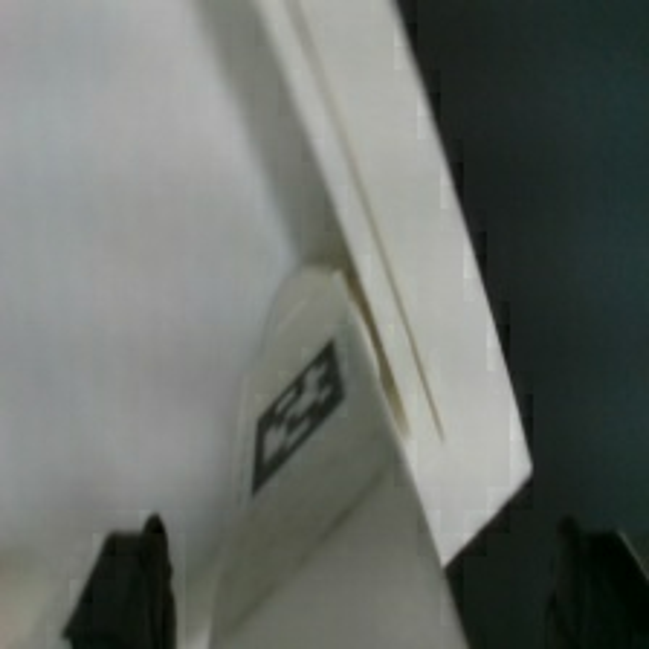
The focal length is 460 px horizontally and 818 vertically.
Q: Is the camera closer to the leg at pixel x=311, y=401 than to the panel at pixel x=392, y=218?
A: yes
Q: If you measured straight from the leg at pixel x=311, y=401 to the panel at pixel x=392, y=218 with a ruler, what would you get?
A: 1.5 in
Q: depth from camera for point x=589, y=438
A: 6.6 in
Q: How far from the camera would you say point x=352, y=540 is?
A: 2.7 in
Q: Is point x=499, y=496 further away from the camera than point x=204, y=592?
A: no
